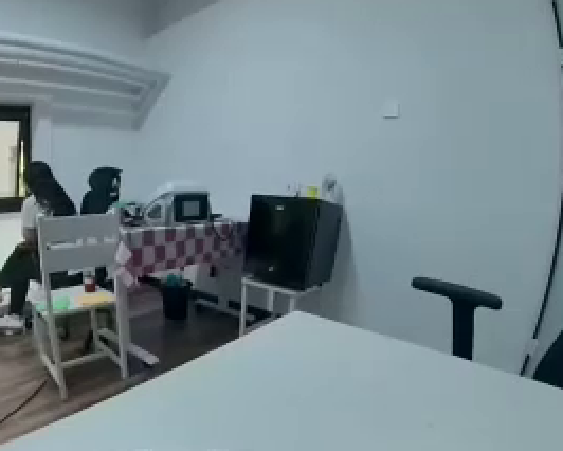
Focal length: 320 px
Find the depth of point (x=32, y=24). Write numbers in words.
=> two hundred two centimetres
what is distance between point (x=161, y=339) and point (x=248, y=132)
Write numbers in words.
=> one hundred sixty centimetres
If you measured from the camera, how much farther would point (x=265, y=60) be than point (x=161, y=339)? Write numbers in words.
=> forty-two centimetres
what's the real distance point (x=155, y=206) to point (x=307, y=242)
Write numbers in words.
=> eighty-three centimetres
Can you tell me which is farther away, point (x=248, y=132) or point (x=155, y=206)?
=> point (x=248, y=132)
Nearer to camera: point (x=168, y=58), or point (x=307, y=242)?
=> point (x=307, y=242)
